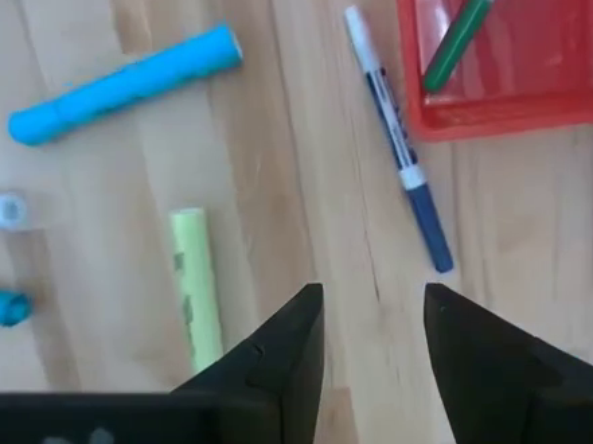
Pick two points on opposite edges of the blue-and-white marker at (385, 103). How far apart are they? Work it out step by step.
Actual span ~ 13.7 cm
Edges: (351, 7), (446, 271)
Span in pixels = sqrt((446 - 351)**2 + (271 - 7)**2) = 281 px
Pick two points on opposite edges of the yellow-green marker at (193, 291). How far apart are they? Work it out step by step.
Actual span ~ 1.7 cm
Edges: (180, 293), (215, 288)
Span in pixels = sqrt((215 - 180)**2 + (293 - 288)**2) = 35 px
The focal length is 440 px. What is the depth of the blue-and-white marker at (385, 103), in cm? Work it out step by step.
Depth = focal length * actual span / span in pixels = 440 * 13.7 / 281 = 21.5 cm
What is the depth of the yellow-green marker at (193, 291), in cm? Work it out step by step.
Depth = focal length * actual span / span in pixels = 440 * 1.7 / 35 = 21.4 cm
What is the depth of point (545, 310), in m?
0.233
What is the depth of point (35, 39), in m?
0.217
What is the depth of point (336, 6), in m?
0.210
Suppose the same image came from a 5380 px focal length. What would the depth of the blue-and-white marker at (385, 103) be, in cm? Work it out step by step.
Depth = focal length * actual span / span in pixels = 5380 * 13.7 / 281 = 262.3 cm
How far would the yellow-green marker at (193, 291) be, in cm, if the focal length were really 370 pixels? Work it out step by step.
Depth = focal length * actual span / span in pixels = 370 * 1.7 / 35 = 18.0 cm
